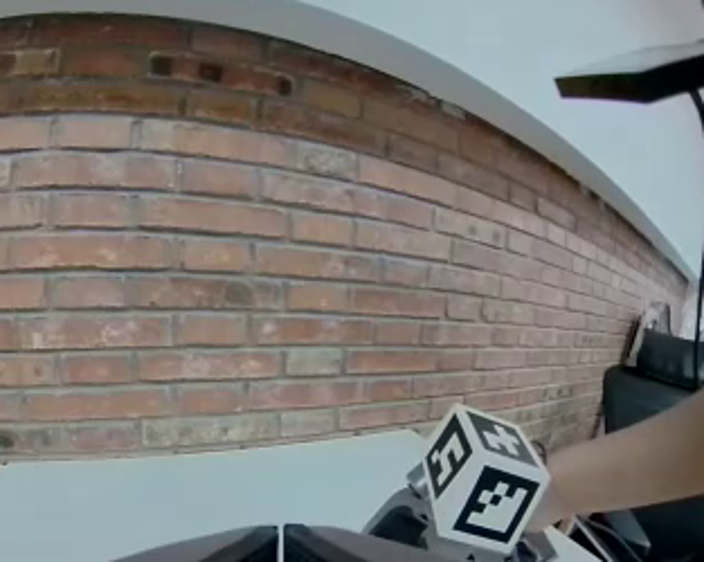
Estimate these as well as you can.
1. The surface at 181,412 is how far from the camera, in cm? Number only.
48.1
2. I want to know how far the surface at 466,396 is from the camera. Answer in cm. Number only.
82.8
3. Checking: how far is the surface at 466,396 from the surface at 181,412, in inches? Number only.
26.7
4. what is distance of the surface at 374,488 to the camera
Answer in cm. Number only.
47.9
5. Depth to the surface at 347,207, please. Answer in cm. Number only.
62.9
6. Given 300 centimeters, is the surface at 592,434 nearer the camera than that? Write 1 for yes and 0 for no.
1
